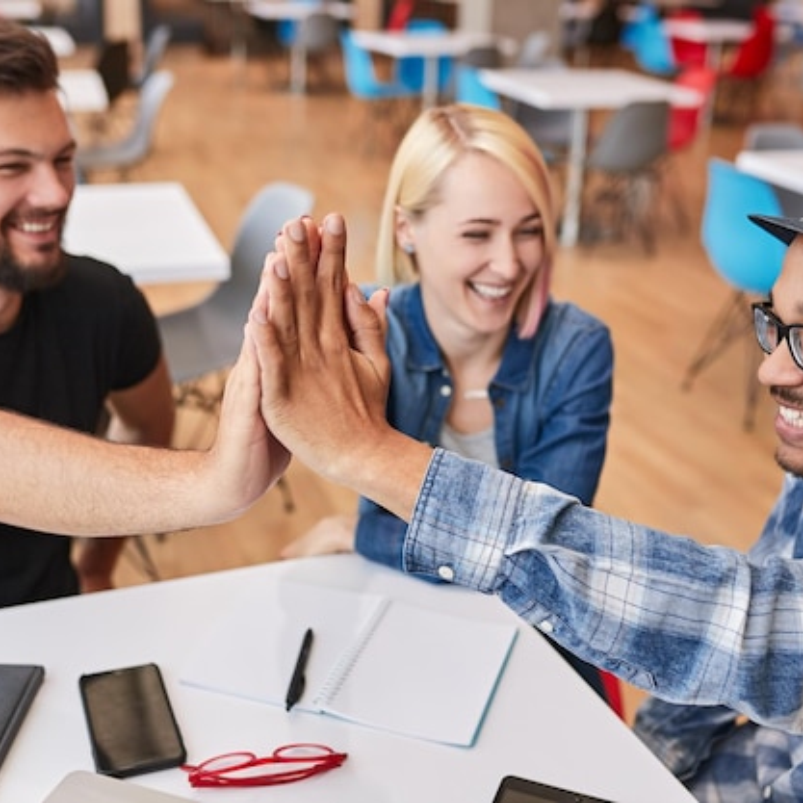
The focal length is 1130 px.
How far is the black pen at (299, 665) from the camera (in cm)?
144.3
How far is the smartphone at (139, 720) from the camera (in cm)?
136.4
